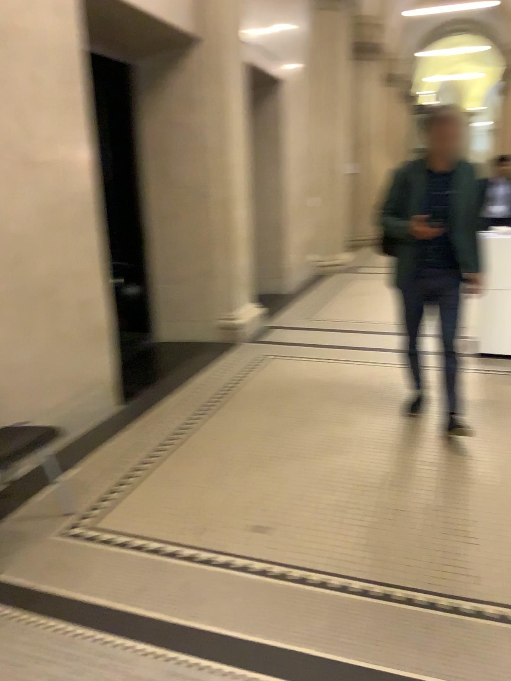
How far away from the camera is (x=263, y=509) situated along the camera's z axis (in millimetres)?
2768

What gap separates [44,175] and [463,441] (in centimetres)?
291

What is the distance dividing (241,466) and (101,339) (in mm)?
1267

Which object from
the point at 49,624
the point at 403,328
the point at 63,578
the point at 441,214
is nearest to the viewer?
the point at 49,624

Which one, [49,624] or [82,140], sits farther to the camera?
[82,140]

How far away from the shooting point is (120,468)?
322cm

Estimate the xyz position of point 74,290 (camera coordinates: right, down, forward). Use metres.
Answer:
(-1.11, -0.31, 3.60)

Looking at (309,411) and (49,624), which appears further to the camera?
(309,411)

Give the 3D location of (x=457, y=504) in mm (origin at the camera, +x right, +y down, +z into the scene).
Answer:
(953, 771, 2761)

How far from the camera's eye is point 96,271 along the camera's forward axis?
3.66 meters

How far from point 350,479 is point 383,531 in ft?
1.60

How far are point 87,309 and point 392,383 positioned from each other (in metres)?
2.27

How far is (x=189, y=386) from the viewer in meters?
4.47

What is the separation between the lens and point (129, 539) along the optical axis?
8.36 feet

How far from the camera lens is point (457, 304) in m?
3.47

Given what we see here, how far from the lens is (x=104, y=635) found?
2018 millimetres

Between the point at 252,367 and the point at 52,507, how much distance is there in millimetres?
2323

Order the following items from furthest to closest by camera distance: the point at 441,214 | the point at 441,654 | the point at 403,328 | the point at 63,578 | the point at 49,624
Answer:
the point at 403,328, the point at 441,214, the point at 63,578, the point at 49,624, the point at 441,654

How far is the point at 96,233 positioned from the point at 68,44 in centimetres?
107

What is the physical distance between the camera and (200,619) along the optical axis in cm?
207

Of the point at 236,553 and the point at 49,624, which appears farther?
the point at 236,553

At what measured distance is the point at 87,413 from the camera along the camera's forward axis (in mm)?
3722

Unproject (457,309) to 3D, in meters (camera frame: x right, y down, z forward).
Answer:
(1.20, -0.18, 3.48)
